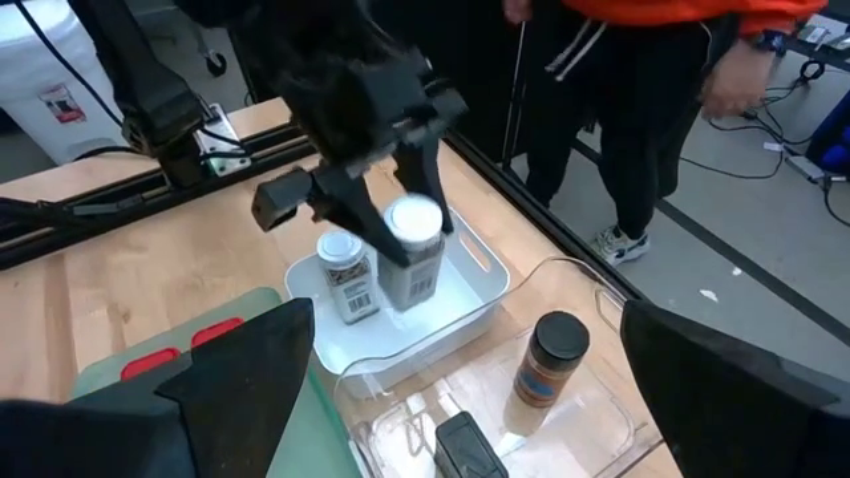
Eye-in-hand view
1. Which is nearer the gripper, the white-lidded jar @ (412, 214) or the brown dark-lidded jar @ (559, 343)?
the white-lidded jar
2. left/right + up/down from the tool axis to the white tray @ (388, 333)
I need it in inches.
2.1 in to the left, 8.1 in down
3. If we only count the gripper's forward direction, how far is the white tray @ (388, 333) from the fingertips? I need it in inches.
12.2 in
